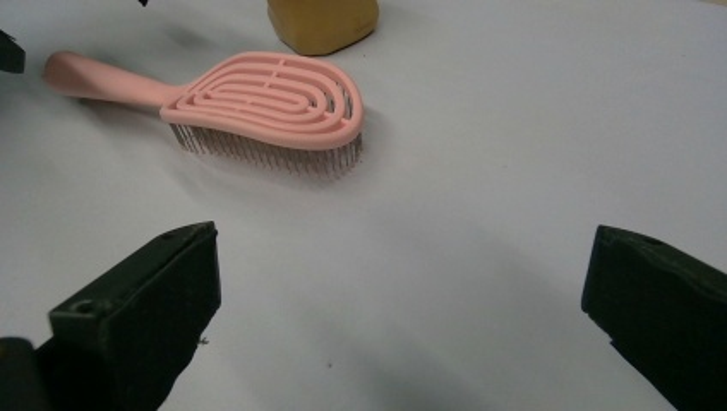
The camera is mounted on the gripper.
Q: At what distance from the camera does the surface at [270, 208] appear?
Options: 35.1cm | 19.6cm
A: 19.6cm
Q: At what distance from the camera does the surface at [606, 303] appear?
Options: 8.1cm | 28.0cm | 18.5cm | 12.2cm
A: 8.1cm
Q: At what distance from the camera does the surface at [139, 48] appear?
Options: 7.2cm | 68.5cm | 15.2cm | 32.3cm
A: 32.3cm
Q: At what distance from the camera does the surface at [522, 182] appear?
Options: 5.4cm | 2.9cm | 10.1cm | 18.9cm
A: 18.9cm
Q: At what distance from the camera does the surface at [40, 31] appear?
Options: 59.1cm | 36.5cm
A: 36.5cm
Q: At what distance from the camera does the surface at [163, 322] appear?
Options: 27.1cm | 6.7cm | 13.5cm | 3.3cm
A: 6.7cm
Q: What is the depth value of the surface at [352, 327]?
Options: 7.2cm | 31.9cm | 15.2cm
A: 15.2cm
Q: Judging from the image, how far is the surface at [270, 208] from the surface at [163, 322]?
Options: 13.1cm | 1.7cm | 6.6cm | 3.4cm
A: 13.1cm
